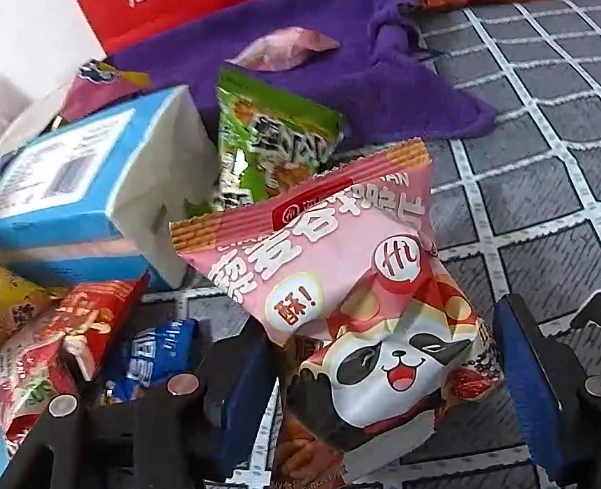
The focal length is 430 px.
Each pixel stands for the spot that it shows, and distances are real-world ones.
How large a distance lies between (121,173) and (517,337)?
6.18 inches

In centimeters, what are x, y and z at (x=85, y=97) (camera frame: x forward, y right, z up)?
(28.2, -16.8, 10.2)

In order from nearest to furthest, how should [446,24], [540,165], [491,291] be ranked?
[491,291] → [540,165] → [446,24]

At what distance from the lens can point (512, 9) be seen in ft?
0.848

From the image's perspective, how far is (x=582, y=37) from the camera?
0.691 ft

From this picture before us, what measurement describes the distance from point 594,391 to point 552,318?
0.063m

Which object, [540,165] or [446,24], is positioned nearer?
[540,165]

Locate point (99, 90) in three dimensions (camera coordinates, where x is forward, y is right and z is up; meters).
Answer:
(0.290, -0.160, 0.110)

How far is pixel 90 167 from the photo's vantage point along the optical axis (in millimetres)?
182

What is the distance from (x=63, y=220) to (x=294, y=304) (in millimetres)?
133

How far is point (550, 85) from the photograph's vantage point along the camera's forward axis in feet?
0.619

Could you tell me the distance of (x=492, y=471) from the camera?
0.098 metres

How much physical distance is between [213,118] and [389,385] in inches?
7.08

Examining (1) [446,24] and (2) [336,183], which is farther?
(1) [446,24]

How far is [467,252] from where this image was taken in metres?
0.150

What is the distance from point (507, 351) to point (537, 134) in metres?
0.125

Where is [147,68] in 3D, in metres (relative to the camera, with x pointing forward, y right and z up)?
(0.411, -0.171, 0.178)

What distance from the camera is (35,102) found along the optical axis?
0.603 m

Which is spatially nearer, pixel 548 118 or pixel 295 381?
pixel 295 381

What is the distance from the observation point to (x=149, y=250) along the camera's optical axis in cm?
17.9

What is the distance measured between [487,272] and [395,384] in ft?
0.241

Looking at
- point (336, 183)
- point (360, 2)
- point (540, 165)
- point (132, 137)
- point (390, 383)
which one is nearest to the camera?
point (390, 383)

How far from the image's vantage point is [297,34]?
27.7 centimetres
